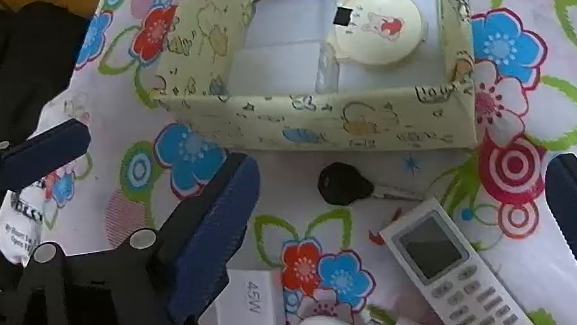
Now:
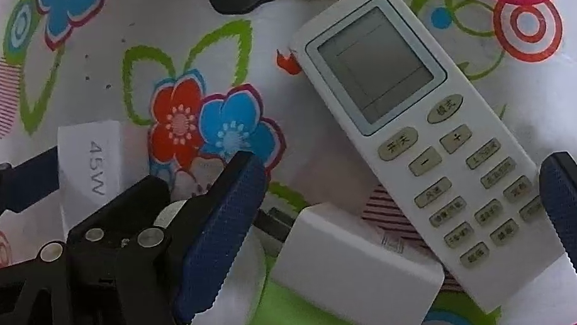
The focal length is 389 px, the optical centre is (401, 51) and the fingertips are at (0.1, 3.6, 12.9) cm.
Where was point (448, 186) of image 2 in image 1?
[467, 310]
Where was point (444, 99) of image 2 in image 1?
[467, 268]
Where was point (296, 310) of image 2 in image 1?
out of view
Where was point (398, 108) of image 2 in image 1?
[442, 271]
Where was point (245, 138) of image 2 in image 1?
[350, 280]
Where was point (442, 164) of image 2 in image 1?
[464, 299]
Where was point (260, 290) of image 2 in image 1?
out of view
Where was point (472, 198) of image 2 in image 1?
[478, 315]
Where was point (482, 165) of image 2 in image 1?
[484, 300]
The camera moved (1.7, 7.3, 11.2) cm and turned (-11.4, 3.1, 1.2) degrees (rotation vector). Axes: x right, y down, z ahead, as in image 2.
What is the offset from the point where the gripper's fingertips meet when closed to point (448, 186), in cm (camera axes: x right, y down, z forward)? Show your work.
Match in image 1: (467, 310)
Lens distortion: too large to triangulate
Depth: about 11.6 cm
Right of the camera: about 1.5 cm
Down from the camera: about 4.2 cm
From the fingertips = (right, down, depth) - fingertips = (1.5, 4.2, 11.6) - (0.1, 3.6, 12.9) = (1.4, 0.6, -1.3) cm
Between the fingers? yes
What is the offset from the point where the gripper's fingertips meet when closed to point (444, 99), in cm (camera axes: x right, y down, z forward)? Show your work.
Match in image 1: (467, 268)
Lens distortion: too large to triangulate
Depth: about 12.6 cm
Right of the camera = (x - centre x) * depth / focal length = (444 - 401) * 12.6 / 389 = 1.4 cm
Down from the camera = (y - centre y) * depth / focal length = (99 - 51) * 12.6 / 389 = 1.6 cm
From the fingertips = (right, down, depth) - fingertips = (1.4, 1.6, 12.6) - (0.1, 3.6, 12.9) = (1.3, -2.0, -0.3) cm
Between the fingers? no
